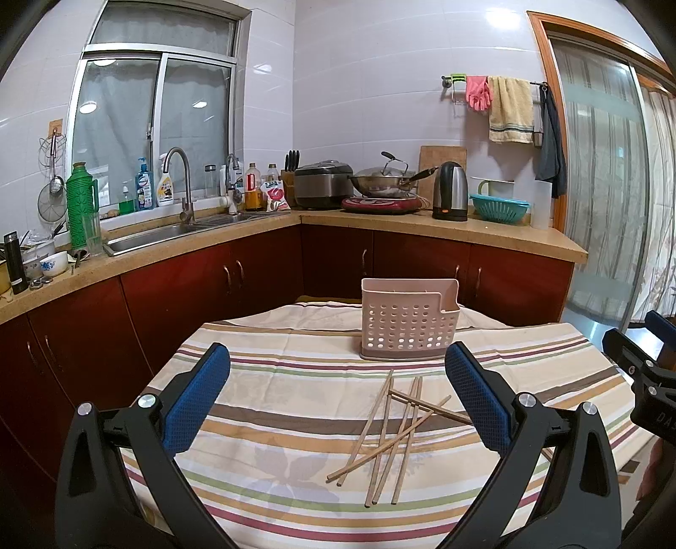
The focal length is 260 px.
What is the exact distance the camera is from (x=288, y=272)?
113.1 centimetres

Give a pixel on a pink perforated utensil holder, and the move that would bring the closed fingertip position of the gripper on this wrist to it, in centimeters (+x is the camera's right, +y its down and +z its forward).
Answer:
(408, 325), offset (12.5, 5.9, 31.8)

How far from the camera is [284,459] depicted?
0.28 meters

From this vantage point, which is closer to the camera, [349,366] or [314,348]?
[349,366]

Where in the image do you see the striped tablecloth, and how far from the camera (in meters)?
(275,406), 0.370 meters

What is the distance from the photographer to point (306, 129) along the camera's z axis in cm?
164.2

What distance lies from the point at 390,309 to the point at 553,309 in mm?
661

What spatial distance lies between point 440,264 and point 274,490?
800 mm

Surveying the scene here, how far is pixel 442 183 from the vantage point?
88.7 cm

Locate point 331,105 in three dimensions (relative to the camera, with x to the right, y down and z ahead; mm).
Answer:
(-45, -1110, 1479)

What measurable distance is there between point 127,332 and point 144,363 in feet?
0.39

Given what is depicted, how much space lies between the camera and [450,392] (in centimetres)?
38.2

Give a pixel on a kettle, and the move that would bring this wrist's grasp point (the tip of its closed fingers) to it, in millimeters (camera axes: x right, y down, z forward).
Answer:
(450, 192), offset (422, -337, 757)

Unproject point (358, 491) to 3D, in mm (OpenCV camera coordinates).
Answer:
(23, 261, 230)

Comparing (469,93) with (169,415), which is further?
(469,93)

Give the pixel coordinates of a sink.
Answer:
(169, 232)

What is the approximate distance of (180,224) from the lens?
106.7 cm

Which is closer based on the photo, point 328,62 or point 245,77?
point 245,77

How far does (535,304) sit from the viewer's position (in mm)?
682

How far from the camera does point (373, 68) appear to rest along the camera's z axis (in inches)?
48.65

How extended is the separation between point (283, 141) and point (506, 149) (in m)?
1.43
